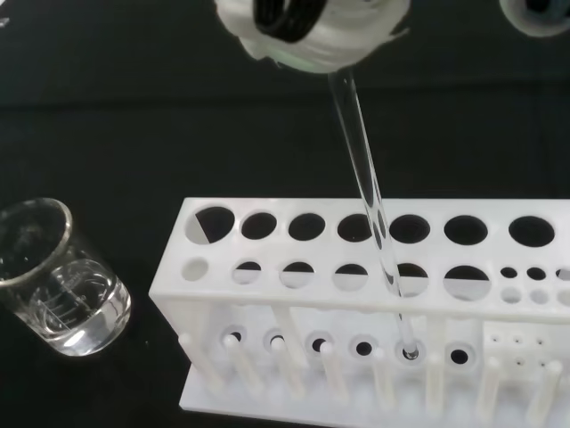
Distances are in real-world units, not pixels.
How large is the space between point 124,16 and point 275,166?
0.369 m

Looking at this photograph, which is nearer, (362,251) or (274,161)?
(362,251)

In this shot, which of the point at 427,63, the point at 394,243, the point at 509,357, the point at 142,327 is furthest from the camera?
the point at 427,63

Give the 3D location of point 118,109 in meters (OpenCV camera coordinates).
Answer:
(-0.176, -0.111, 0.572)

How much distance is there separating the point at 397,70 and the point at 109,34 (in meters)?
0.371

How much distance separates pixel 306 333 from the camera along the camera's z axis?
35.6cm

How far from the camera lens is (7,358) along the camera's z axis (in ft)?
1.300

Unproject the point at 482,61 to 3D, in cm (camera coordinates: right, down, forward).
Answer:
(18.1, -14.3, 50.9)

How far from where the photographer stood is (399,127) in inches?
18.67

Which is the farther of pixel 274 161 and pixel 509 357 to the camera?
pixel 274 161

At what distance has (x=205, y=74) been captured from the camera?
1.913 ft

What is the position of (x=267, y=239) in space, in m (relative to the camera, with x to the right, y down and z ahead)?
(-0.011, 0.014, 0.303)

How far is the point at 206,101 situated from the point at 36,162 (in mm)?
177

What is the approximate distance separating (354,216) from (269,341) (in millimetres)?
109

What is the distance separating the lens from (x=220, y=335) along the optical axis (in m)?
0.352

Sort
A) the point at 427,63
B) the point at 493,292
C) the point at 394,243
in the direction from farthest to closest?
the point at 427,63, the point at 394,243, the point at 493,292

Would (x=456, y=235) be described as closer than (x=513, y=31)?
Yes

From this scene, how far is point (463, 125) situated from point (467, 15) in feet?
0.543

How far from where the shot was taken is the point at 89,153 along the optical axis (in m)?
0.532

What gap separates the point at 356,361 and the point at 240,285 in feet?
0.328

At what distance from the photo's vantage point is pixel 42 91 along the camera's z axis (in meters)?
0.623

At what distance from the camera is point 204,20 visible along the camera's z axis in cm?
65.6

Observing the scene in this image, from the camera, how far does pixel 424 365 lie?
32.7 cm
